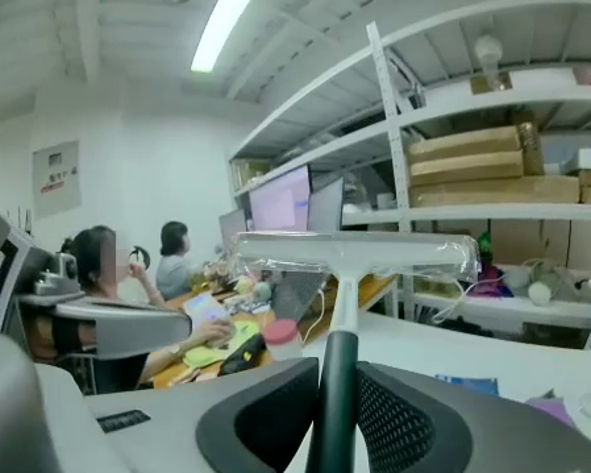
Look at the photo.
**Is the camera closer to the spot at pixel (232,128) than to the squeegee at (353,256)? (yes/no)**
No.

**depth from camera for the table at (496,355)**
237 mm.

